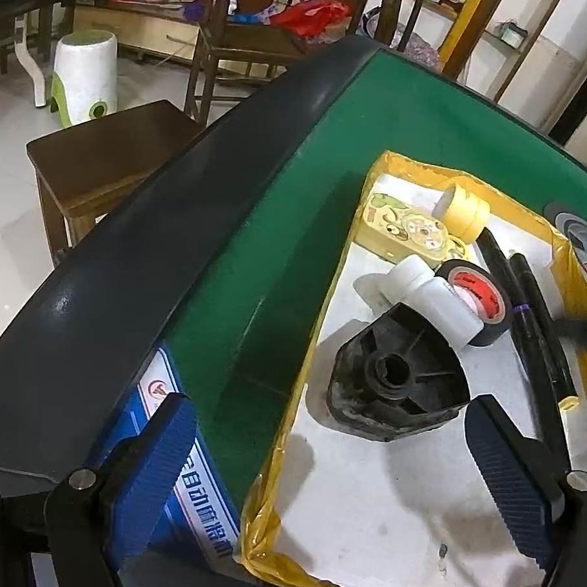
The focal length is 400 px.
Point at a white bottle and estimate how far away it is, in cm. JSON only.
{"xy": [436, 296], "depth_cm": 21.1}
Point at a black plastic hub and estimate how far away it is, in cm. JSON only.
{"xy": [397, 377], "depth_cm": 17.1}
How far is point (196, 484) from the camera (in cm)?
13.8
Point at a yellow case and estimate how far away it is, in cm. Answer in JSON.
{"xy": [404, 227], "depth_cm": 26.0}
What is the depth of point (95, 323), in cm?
15.8
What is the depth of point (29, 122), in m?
1.278
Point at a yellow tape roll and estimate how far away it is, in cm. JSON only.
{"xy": [462, 209], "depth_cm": 27.9}
